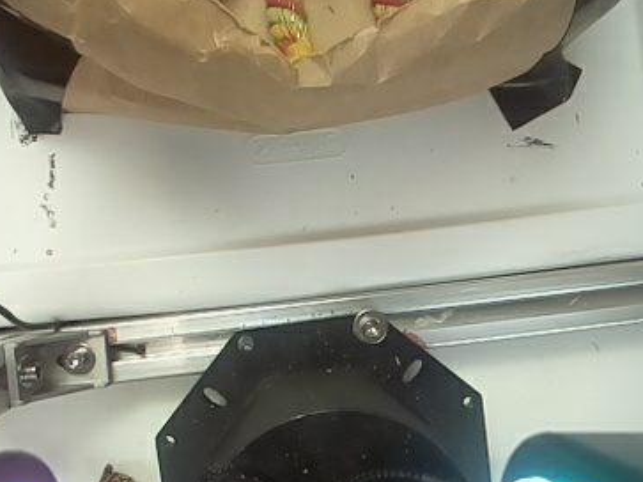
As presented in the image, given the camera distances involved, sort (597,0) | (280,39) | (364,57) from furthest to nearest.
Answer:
(280,39)
(597,0)
(364,57)

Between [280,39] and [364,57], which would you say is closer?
[364,57]

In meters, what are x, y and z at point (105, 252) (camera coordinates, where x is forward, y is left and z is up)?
(0.286, 0.108, -0.005)

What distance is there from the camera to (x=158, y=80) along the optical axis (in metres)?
0.189

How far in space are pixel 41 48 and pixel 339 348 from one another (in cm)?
18.2

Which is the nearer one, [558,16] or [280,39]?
[558,16]

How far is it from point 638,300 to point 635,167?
66mm

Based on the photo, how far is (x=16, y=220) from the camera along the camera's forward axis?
28.4 cm

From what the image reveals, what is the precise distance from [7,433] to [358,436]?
218mm

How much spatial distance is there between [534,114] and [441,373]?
134mm

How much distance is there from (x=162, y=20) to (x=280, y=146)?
135mm

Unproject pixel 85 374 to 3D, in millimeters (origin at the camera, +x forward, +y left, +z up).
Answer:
(273, 115, -65)

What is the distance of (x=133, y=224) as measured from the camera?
0.288m

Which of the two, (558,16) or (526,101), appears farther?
(526,101)

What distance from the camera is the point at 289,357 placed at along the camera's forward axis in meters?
0.278

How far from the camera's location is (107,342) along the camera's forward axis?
0.278 m

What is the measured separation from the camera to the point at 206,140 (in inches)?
11.46

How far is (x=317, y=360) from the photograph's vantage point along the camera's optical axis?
0.910ft

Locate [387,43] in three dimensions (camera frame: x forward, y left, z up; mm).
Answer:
(165, -18, 54)

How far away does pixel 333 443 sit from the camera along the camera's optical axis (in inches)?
8.08

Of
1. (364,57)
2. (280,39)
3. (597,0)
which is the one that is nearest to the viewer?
(364,57)

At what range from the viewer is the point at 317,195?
0.961 ft

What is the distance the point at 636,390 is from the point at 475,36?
22.8 cm
